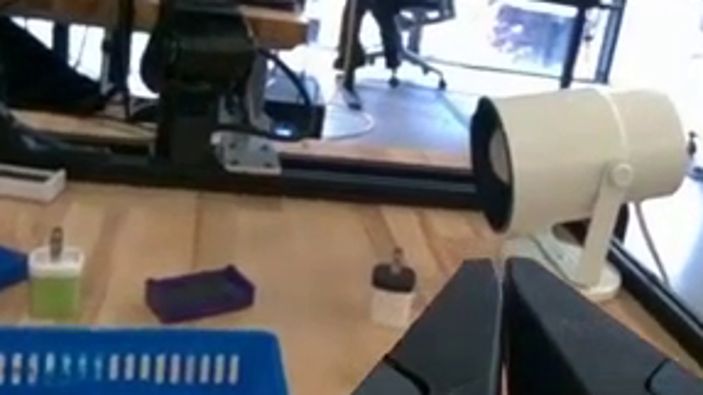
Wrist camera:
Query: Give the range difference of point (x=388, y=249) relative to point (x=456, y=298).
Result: about 22.9 inches
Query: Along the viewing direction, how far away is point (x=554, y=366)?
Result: about 3.0 inches
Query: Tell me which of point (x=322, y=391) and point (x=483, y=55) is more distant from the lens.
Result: point (x=483, y=55)
